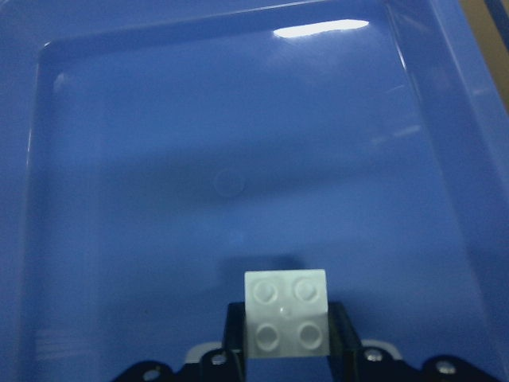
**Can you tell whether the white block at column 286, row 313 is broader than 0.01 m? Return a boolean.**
true

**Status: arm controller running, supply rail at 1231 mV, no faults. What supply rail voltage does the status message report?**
The supply rail is reported at 1231 mV.

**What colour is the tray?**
The tray is blue.

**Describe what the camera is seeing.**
The camera looks down into a smooth tray with raised sides. A toy brick with four studs sits between dark gripper fingers at the bottom of the view. Light reflects off the tray's far edge, and a strip of brown surface shows at the top right.

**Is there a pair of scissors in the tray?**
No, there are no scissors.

